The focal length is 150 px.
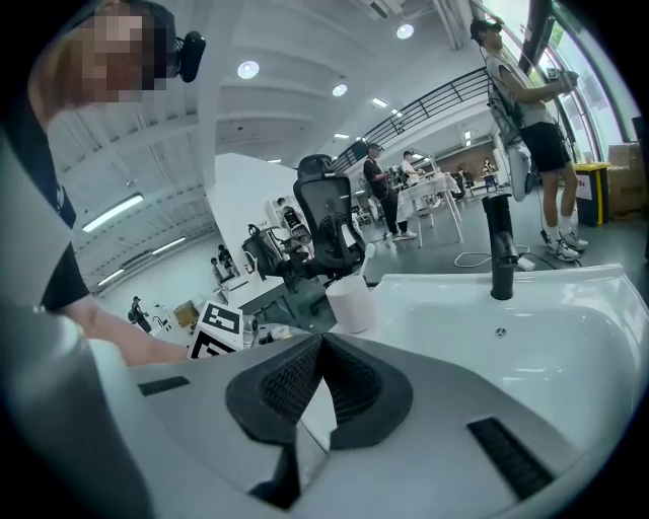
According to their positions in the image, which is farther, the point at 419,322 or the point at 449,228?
the point at 449,228

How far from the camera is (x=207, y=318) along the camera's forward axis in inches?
6.45

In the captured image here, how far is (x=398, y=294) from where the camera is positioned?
35.4 cm

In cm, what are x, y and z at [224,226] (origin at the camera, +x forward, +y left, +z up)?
(263.3, 191.9, 59.6)

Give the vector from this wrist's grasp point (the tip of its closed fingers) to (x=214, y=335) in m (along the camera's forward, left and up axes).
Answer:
(0.042, 0.124, -0.040)

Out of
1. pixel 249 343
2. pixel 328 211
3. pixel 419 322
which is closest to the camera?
pixel 249 343

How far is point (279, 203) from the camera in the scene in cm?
377.7

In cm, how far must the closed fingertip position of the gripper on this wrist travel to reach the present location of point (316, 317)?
134.8

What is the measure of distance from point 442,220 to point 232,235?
161.46 inches

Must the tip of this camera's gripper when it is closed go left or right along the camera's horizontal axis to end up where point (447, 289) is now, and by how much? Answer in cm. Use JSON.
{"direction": "right", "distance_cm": 28.3}

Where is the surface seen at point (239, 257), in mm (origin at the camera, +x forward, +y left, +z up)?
(2711, 1603, -14)

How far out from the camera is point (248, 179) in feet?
10.924

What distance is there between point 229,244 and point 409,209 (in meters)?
2.989

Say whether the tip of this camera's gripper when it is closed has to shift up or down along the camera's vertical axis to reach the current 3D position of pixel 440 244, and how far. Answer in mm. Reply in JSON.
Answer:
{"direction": "up", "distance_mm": 204}

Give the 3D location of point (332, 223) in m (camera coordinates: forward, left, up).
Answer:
(1.040, -0.059, 0.234)

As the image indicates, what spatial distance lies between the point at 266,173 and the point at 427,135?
16.807 ft

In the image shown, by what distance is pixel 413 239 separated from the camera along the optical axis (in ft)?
7.205

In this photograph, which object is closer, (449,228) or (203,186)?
(449,228)

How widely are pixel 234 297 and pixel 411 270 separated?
1604 millimetres

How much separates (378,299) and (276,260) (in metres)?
1.962

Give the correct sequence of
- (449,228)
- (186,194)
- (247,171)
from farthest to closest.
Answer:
(247,171)
(186,194)
(449,228)

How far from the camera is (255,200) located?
333.9 centimetres

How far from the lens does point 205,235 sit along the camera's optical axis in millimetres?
4296

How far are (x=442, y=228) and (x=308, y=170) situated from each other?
2.315 metres

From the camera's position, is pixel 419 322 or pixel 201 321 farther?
pixel 419 322

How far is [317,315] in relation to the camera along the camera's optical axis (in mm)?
1388

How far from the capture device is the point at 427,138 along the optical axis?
3.711 metres
